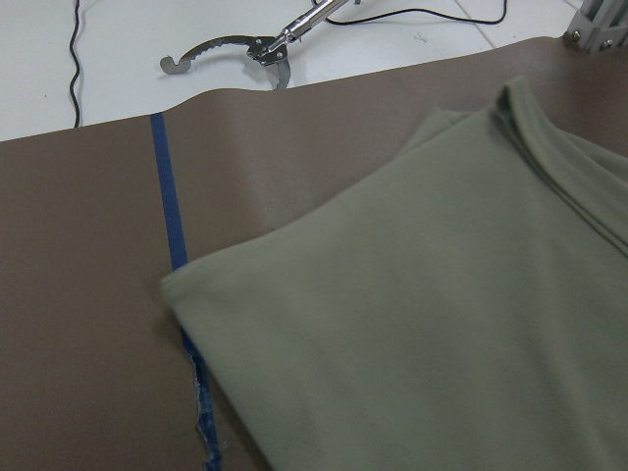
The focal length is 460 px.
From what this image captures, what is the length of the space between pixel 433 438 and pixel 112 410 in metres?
0.17

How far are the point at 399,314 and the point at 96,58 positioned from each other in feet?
1.64

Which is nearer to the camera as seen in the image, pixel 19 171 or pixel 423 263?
pixel 423 263

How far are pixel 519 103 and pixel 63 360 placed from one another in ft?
1.21

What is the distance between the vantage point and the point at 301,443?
0.23 metres

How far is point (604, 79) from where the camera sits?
0.38 metres

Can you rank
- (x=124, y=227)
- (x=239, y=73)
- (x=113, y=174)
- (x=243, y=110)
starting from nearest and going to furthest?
(x=124, y=227) < (x=113, y=174) < (x=243, y=110) < (x=239, y=73)

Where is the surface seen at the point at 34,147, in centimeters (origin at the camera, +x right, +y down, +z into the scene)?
(-20.6, -6.7, 33.5)

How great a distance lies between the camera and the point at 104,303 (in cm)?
27.0

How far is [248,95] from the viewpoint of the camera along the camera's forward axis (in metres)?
0.36

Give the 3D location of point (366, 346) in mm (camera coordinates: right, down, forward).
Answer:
(29, 62, 258)

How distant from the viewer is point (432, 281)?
0.28 metres

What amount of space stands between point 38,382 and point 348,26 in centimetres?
53.6

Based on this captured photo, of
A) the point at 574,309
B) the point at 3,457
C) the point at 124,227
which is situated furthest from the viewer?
the point at 124,227

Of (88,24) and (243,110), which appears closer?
(243,110)

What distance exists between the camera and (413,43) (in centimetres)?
58.1

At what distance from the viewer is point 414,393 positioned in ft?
0.80

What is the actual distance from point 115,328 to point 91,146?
5.86 inches

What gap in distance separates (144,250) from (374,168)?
16.7 centimetres

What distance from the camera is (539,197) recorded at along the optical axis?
1.038ft

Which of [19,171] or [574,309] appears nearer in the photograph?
[574,309]

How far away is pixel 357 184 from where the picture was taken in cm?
32.1

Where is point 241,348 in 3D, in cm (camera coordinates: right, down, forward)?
(-4.1, 6.2, 25.7)
